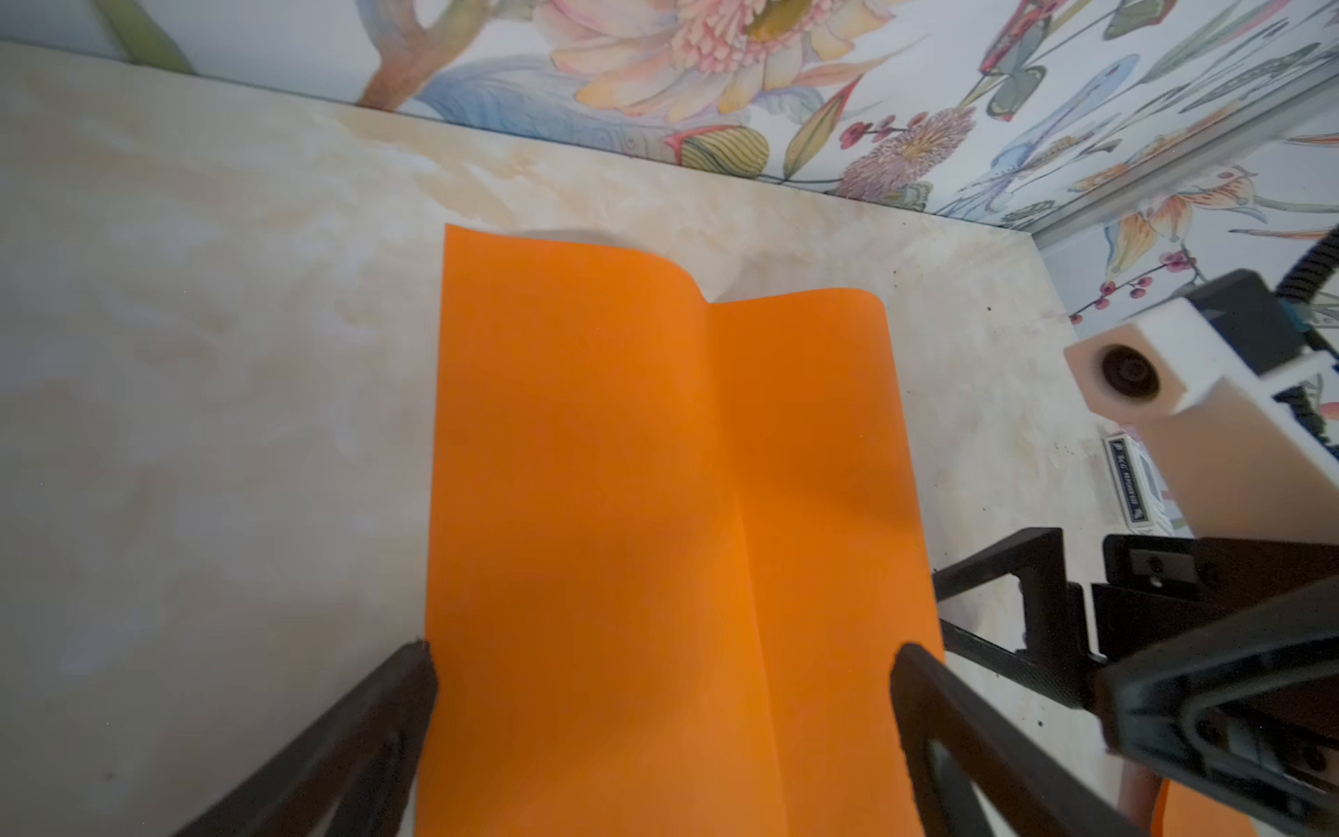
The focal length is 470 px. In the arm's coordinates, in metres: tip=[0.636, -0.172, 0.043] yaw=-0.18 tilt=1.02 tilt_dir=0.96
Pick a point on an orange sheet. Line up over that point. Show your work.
Orange sheet: at (681, 594)
Where the gripper would land: (608, 667)
Error right in the image ≈ 0.020 m
Error up in the image ≈ 0.016 m
Image right, in the arm's axes = (cos(yaw), sin(yaw)) = (cos(-0.18), sin(-0.18)) = (0.984, -0.179)
Image up, in the arm's axes = (-sin(yaw), cos(yaw)) = (0.179, 0.984)
Move = error right × image right + error up × image up = 0.020 × (0.984, -0.179) + 0.016 × (0.179, 0.984) = (0.023, 0.012) m
Target = tip + move = (0.636, -0.172) + (0.023, 0.012) = (0.659, -0.160) m
Length of the move = √(0.023² + 0.012²) = 0.026 m
Lined up to begin with (within 0.02 m)? 0.026 ≥ 0.02, so no
